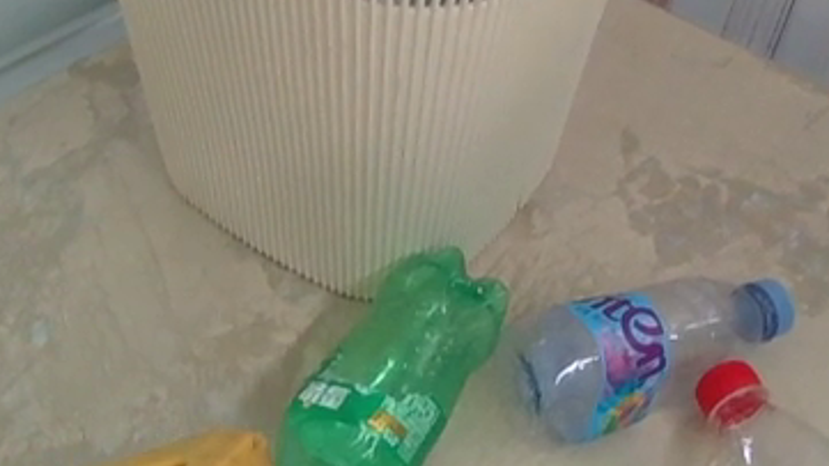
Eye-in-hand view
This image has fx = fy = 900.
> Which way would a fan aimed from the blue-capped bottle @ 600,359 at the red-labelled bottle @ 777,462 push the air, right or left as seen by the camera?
right
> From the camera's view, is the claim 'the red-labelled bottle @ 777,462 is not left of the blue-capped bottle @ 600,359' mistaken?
no
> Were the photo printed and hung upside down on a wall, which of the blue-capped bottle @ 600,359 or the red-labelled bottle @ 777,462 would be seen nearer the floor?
the blue-capped bottle
